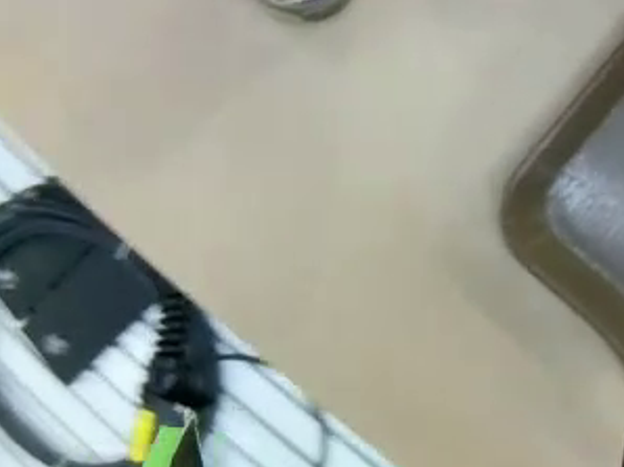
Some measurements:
Operator: From this vantage point, how far off is pixel (398, 107)?
[a] 0.156 meters
[b] 0.236 meters
[c] 0.356 meters
[d] 0.103 meters
Robot: c
Operator: Report the depth value at pixel (438, 216).
[a] 0.233 meters
[b] 0.358 meters
[c] 0.552 meters
[d] 0.151 meters
Robot: b
Operator: What's the length of the vector from pixel (398, 107) to pixel (285, 17)?
[a] 0.354 meters
[b] 0.122 meters
[c] 0.071 meters
[d] 0.208 meters
Robot: c
